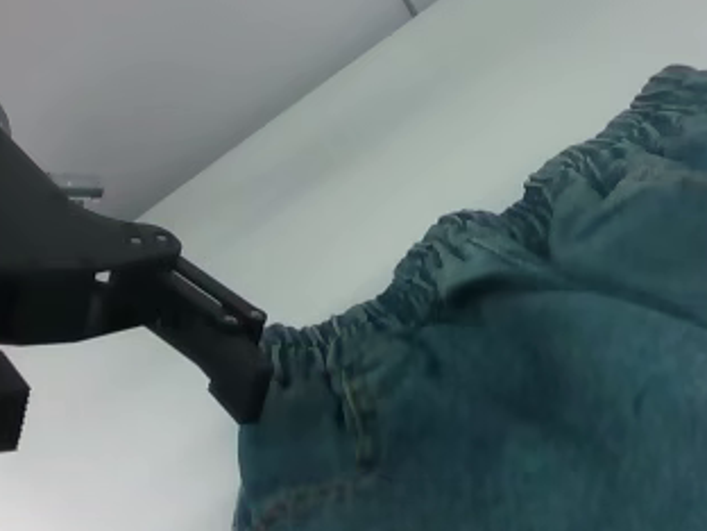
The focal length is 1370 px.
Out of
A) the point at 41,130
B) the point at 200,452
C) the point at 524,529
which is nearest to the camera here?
the point at 524,529

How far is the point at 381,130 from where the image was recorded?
763mm

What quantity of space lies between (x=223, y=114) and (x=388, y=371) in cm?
39.0

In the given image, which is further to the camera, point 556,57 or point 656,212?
point 556,57

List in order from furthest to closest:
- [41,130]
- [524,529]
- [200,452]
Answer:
[41,130], [200,452], [524,529]

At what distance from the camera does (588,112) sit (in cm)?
63.5

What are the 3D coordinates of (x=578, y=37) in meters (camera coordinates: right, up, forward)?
(0.117, 0.119, 0.713)

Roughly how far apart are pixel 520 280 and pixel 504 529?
4.86 inches

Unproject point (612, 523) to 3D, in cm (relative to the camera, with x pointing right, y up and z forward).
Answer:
(7.5, -7.4, 39.1)

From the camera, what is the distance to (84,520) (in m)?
0.585

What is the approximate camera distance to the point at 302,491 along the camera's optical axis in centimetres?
49.1

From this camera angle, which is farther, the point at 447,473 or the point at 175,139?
the point at 175,139

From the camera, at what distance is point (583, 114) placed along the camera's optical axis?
0.636 metres

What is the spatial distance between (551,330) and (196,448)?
179mm

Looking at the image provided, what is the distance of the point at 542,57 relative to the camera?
721 mm

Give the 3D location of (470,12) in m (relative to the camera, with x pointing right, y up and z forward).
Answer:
(0.072, 0.155, 0.841)

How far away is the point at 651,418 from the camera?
0.413 m

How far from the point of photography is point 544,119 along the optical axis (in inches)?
25.81

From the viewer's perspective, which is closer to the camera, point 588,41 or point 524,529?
point 524,529

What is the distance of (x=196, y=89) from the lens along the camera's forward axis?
2.833 ft

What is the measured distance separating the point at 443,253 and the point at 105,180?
0.373m

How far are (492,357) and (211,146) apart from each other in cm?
42.7

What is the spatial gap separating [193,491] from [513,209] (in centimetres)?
17.3
